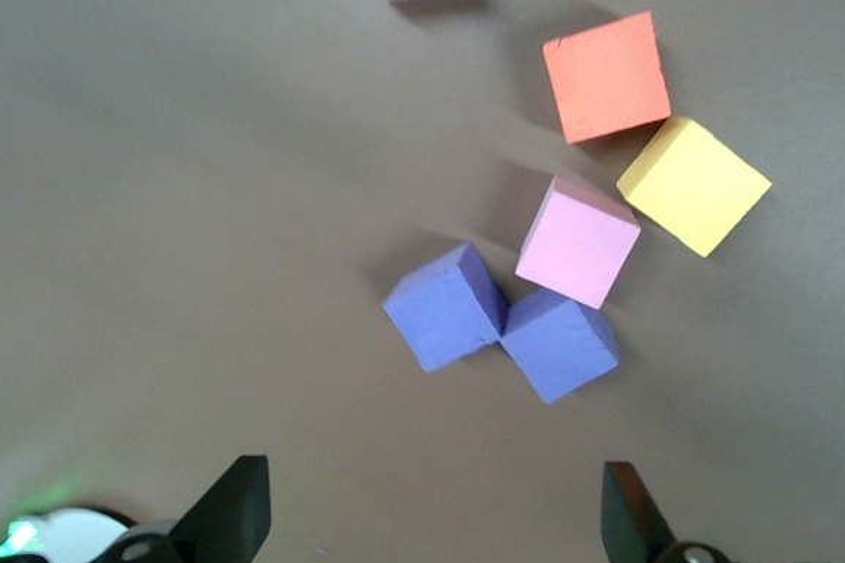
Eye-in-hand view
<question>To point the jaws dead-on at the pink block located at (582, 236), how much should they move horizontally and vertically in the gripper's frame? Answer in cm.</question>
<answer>Right 7.9 cm and up 7.0 cm</answer>
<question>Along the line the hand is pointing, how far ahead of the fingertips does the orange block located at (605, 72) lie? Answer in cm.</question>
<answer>17.7 cm</answer>
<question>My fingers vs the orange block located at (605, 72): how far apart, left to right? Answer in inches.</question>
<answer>Right 3.4 in</answer>
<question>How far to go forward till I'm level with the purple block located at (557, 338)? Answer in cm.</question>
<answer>22.0 cm</answer>
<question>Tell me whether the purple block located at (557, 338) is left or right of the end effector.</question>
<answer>Right</answer>
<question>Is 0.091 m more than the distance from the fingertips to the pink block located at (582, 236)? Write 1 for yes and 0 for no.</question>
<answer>0</answer>
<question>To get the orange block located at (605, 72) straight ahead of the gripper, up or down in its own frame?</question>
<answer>Up</answer>
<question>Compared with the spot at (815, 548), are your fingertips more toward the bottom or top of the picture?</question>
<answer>Top</answer>
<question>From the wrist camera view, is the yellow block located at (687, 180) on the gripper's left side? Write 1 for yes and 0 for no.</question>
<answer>0</answer>
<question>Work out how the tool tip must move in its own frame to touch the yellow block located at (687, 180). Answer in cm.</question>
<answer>Right 14.0 cm, up 10.3 cm and forward 18.6 cm</answer>
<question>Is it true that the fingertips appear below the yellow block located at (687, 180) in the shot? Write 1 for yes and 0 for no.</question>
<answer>1</answer>
